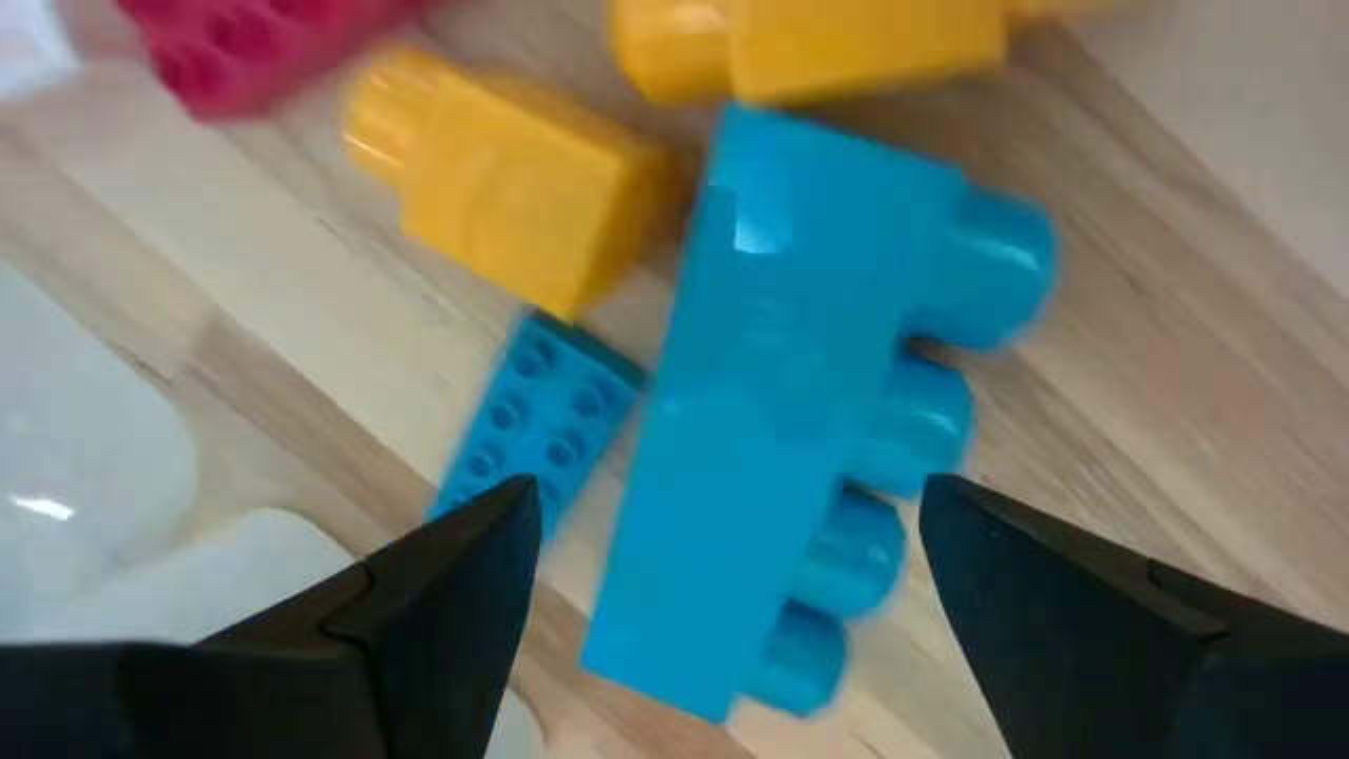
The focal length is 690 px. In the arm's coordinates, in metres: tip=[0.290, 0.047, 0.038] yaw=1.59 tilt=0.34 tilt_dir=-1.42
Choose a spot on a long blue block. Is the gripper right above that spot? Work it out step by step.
Long blue block: pixel (802, 424)
Spot straight below the gripper: (767, 453)
Error right in the picture: about 0.006 m
Error up in the picture: about 0.006 m
Picture right, in the arm's axes = (cos(yaw), sin(yaw)) = (cos(1.59), sin(1.59)) = (-0.019, 1.000)
Picture up, in the arm's axes = (-sin(yaw), cos(yaw)) = (-1.000, -0.019)
Move = error right * picture right + error up * picture up = 0.006 * (-0.019, 1.000) + 0.006 * (-1.000, -0.019) = (-0.006, 0.006) m
New position = tip + move = (0.290, 0.047) + (-0.006, 0.006) = (0.284, 0.053) m
Length of the move = sqrt((-0.006)^2 + 0.006^2) = 0.008 m
Lined up (within 0.02 m)? 0.008 < 0.02, so yes
